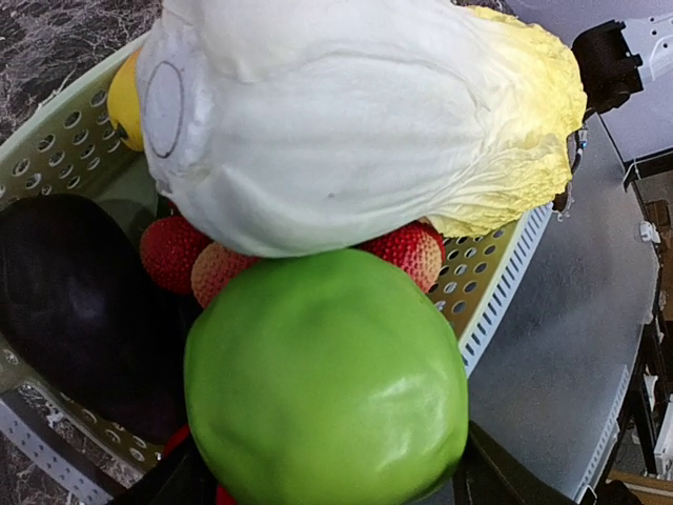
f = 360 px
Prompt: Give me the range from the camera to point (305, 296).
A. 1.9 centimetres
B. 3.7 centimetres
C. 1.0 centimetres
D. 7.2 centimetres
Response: D.

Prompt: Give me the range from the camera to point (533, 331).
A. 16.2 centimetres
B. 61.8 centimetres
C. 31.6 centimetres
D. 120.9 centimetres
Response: C.

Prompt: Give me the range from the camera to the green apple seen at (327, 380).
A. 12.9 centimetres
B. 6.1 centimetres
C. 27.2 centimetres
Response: B.

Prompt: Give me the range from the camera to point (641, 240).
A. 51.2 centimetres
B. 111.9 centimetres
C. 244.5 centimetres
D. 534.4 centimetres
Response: A.

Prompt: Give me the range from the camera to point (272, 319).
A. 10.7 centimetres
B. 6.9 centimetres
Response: B.

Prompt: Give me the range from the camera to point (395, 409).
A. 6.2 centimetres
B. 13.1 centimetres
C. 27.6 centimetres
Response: A.

